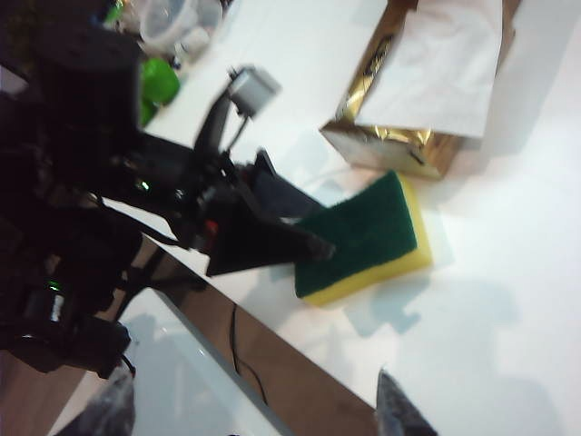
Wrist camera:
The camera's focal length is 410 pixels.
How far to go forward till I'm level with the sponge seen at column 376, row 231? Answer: 18.3 cm
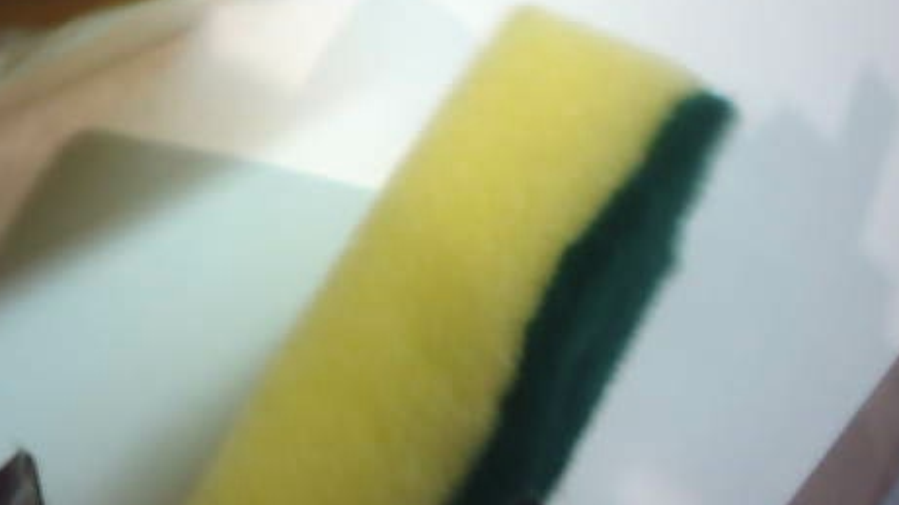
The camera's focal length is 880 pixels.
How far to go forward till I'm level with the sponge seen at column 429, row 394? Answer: 5.4 cm
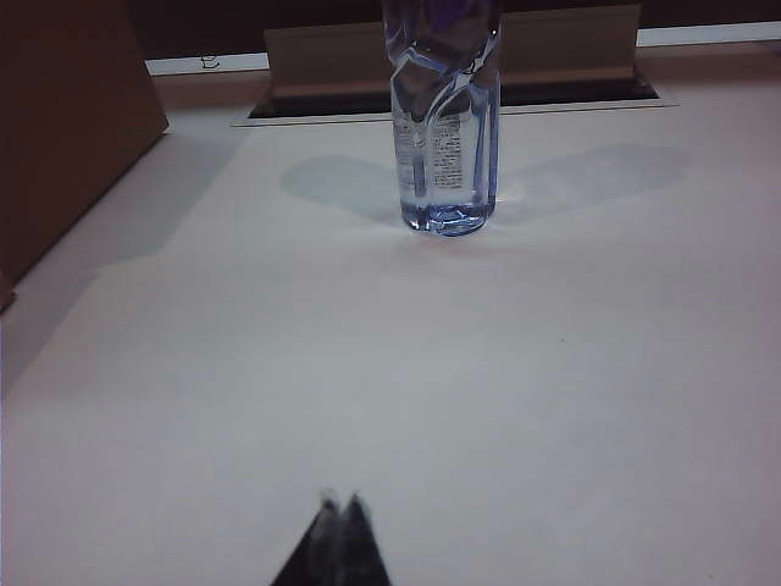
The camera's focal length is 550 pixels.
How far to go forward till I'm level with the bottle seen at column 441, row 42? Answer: 23.9 cm
